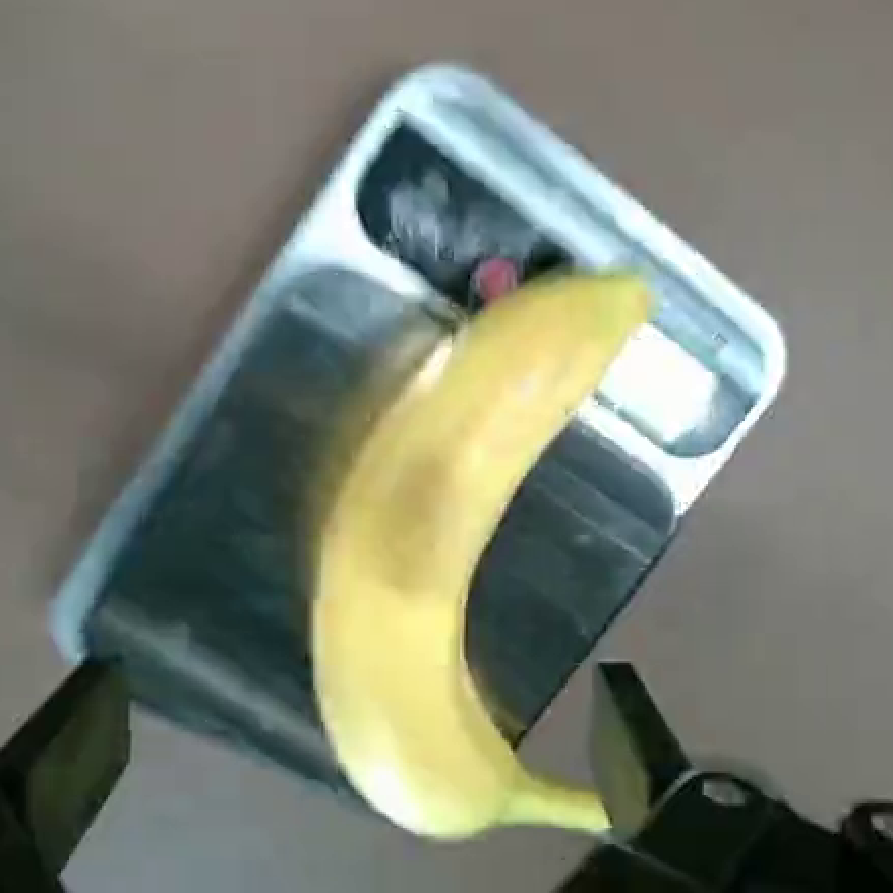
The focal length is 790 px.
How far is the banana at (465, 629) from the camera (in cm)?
21.4
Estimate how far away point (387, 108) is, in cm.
22.2
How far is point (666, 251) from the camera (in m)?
0.248
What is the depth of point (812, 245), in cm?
26.6
